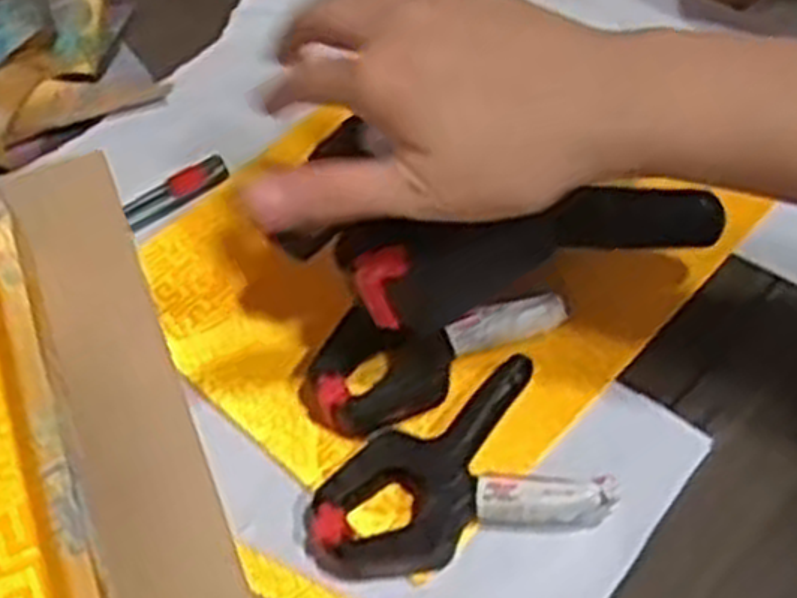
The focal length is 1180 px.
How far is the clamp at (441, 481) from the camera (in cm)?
46.2
